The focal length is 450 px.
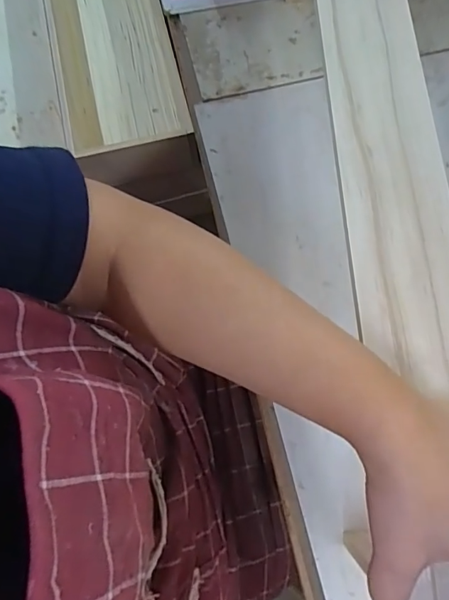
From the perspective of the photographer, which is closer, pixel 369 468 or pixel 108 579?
pixel 108 579

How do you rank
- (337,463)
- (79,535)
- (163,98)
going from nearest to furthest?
(79,535) → (337,463) → (163,98)

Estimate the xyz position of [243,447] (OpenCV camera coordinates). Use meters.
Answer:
(0.020, 0.147, 0.484)

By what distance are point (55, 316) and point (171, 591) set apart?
0.211m

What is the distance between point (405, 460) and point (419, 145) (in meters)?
0.202

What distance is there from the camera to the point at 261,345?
23.6cm

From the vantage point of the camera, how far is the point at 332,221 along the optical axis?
1.420 ft

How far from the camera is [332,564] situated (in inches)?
14.91

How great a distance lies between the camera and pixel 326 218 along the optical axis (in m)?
0.435

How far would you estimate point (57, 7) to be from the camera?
63.9 cm

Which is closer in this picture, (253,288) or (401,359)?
(253,288)

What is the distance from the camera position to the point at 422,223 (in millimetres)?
297

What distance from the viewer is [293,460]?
0.402 meters

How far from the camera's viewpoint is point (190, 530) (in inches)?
13.76

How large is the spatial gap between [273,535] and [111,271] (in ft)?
1.133

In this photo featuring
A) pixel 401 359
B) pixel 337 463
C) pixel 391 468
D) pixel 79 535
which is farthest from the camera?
pixel 337 463

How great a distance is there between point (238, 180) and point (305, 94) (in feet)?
0.423

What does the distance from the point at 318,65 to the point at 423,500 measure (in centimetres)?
43.3

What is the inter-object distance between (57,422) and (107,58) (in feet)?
1.977

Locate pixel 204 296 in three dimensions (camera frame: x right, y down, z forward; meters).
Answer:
(-0.010, -0.003, 0.237)

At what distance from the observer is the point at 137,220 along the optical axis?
25.0 centimetres

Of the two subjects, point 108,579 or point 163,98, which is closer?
point 108,579

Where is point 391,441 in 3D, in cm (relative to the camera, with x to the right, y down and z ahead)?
(8.1, 6.7, 22.7)
